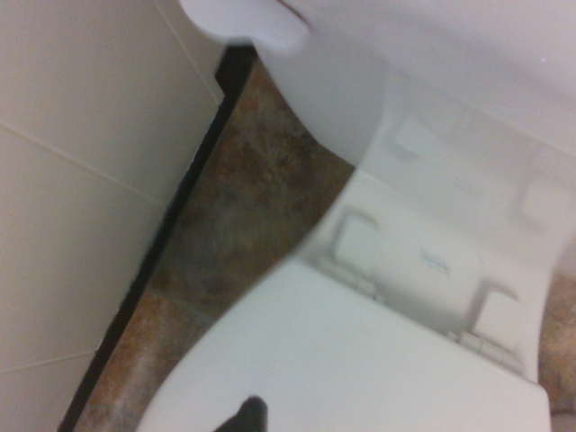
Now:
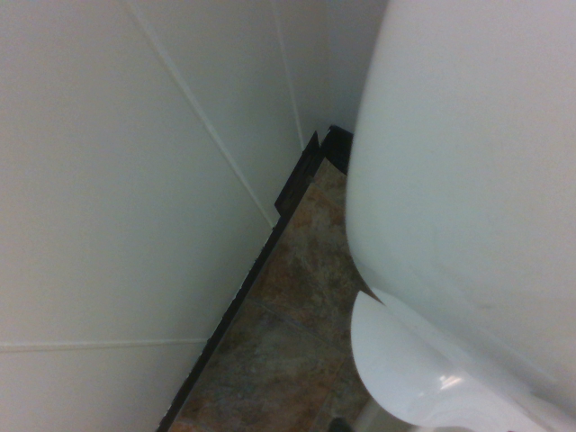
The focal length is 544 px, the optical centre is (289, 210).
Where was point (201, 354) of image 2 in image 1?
[162, 222]
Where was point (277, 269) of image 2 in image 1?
[229, 152]
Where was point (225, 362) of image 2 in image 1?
[188, 237]
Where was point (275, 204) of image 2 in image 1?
[216, 77]
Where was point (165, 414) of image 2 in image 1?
[134, 276]
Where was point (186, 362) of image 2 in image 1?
[147, 223]
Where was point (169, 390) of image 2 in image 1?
[133, 247]
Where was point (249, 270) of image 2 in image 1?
[200, 145]
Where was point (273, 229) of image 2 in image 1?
[219, 107]
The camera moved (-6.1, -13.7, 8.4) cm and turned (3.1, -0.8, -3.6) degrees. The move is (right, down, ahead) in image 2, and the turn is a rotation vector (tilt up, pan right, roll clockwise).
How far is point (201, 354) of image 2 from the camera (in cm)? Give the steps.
Same point in image 1: (162, 222)
Lens distortion: small
Corrected for the turn = (162, 222) rotated by (-3.1, 0.8, 3.6) degrees = (168, 244)
Shift in y = 244 - 354 = -110 px
Pixels from centre = 244 - 210 = 34 px
Depth = (focal length * move down - pixels from centre * move ahead) / shift = (544 * (-13.7) - 34 * 8.4) / (-110) = (-7452.8 - 285.6) / (-110) = -7738.4 / (-110) = 70.3 cm
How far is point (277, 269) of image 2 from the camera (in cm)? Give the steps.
Same point in image 1: (229, 152)
Lens distortion: small
Corrected for the turn = (229, 152) rotated by (-3.1, 0.8, 3.6) degrees = (240, 178)
Shift in y = 178 - 269 = -91 px
Pixels from centre = 178 - 210 = -32 px
Depth = (focal length * move down - pixels from centre * move ahead) / shift = (544 * (-13.7) - (-32) * 8.4) / (-91) = (-7452.8 - (-268.8)) / (-91) = -7184 / (-91) = 78.9 cm
